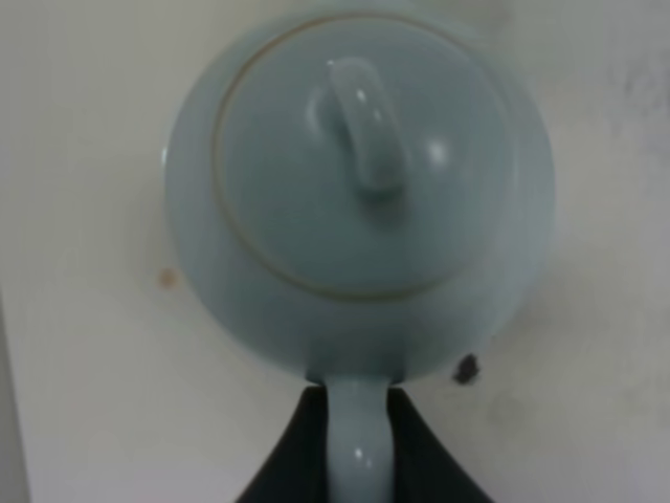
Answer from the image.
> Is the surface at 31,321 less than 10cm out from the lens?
nope
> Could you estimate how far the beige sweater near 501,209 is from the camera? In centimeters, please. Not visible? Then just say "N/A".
N/A
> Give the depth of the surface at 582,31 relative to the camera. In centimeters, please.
about 19.0cm
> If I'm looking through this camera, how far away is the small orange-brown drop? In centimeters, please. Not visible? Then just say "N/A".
about 28.9cm
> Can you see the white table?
yep
